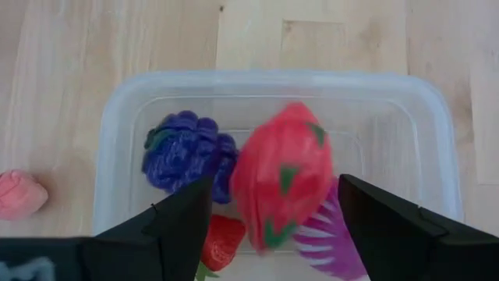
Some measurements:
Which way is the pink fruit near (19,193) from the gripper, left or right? left
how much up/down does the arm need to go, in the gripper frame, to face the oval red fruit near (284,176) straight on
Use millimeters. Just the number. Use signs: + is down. -5
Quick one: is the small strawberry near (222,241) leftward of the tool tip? yes
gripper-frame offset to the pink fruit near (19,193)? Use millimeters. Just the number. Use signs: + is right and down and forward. [-145, 24, 30]
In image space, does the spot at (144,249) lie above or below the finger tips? below
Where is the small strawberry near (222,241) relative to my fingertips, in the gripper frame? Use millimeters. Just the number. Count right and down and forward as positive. [-26, 42, 12]
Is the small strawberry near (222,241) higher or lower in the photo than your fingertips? lower
